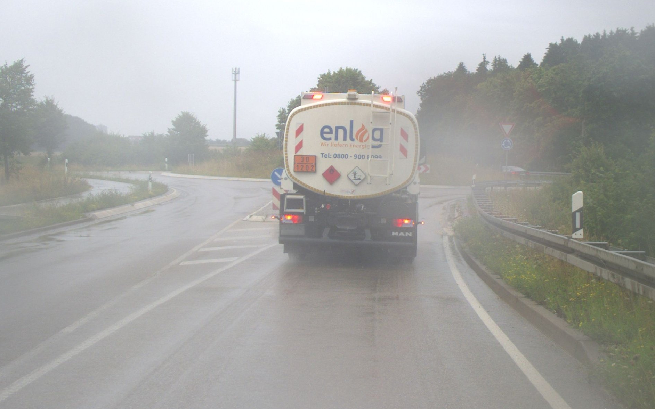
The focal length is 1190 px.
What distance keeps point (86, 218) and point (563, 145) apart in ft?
78.9

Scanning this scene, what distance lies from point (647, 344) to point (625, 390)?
1566 mm

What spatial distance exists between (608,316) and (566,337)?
45 cm

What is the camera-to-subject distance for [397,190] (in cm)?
2052

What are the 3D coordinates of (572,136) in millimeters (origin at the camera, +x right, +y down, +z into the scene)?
(2857, -792, 13886)

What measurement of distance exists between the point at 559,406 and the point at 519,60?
501 inches

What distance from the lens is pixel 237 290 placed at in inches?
804

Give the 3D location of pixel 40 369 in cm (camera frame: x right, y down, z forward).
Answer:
(-224, 128, 928)

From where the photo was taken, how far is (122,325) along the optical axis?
1226 cm

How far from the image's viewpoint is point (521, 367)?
9.87 m

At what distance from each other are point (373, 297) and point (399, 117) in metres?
3.11

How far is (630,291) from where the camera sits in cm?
1107

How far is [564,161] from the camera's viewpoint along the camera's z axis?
548 inches

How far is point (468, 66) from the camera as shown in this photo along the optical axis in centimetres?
2034

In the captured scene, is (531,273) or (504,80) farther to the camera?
(504,80)

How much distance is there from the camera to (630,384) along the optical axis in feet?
27.3

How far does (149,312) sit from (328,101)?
8051mm

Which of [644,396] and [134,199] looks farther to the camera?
[134,199]

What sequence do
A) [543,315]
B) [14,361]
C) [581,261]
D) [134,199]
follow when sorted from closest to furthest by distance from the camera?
[14,361], [543,315], [581,261], [134,199]

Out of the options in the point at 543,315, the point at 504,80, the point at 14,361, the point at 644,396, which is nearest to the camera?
the point at 644,396

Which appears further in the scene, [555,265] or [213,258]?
[213,258]

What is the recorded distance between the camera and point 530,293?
1427 cm

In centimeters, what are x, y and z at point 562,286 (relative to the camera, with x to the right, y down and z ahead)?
(277, 96, 1401)
